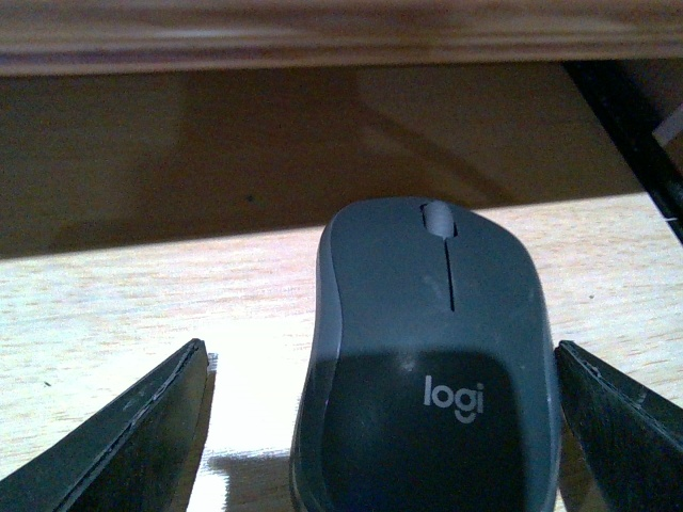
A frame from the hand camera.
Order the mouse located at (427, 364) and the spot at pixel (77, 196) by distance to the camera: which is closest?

the mouse located at (427, 364)

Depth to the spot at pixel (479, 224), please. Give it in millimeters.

113 millimeters

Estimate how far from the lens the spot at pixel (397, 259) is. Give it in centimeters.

10.3 centimeters

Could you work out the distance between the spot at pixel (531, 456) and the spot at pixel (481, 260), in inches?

1.8 inches

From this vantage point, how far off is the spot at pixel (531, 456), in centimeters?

8.1 centimeters

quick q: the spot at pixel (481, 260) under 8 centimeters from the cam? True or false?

false

